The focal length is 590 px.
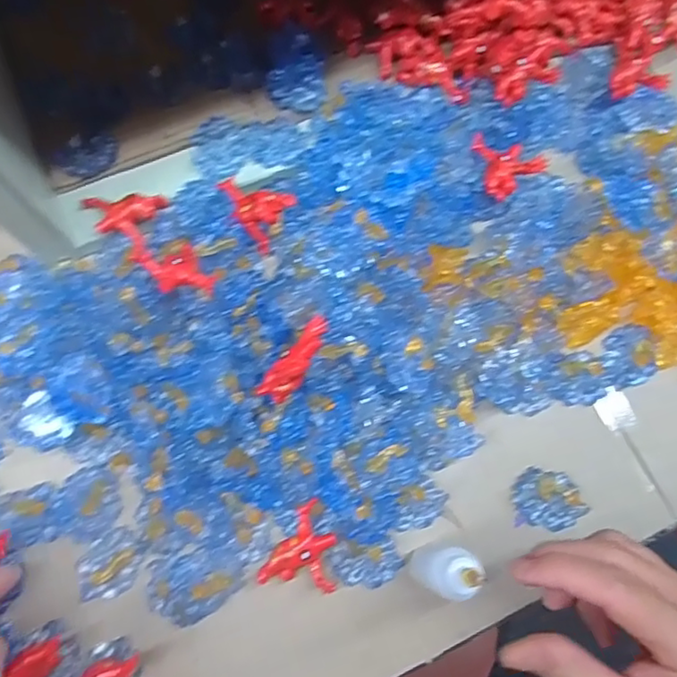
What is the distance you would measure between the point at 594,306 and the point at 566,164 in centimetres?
10.4

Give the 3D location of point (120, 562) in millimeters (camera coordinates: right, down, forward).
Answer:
(-114, 118, 312)

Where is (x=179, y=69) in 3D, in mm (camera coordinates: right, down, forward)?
(-99, -168, 388)

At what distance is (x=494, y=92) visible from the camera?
380 mm

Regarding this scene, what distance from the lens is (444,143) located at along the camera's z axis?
375 millimetres

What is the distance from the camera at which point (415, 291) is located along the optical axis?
0.33 m

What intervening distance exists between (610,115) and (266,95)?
8.83 inches

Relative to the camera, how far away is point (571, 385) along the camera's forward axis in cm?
33.5

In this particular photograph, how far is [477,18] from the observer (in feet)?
1.17

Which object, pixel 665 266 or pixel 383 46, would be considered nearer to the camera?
pixel 665 266

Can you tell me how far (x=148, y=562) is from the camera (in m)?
0.32

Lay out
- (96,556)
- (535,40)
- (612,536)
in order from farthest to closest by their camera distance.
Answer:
(535,40) → (96,556) → (612,536)

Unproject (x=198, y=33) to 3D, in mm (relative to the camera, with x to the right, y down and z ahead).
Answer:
(-90, -196, 400)

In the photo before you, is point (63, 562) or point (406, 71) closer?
point (63, 562)

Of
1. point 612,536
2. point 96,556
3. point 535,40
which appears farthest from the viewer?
point 535,40

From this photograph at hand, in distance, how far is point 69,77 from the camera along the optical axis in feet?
1.27

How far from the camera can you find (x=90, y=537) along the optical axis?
12.52 inches

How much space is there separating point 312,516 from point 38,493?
15.0cm

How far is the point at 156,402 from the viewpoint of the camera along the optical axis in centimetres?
31.8

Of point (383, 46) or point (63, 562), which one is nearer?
point (63, 562)

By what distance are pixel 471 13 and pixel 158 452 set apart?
1.010 feet

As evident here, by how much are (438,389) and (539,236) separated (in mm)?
111

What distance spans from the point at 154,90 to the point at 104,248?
104 mm
